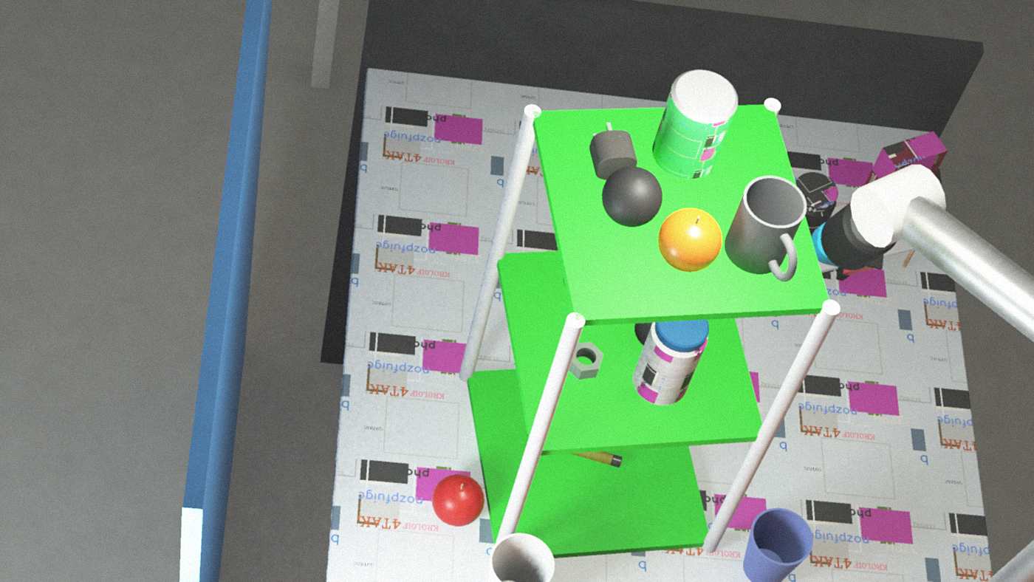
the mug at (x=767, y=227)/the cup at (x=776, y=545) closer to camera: mug
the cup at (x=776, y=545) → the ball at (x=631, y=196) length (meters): 0.69
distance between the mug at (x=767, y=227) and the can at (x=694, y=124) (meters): 0.14
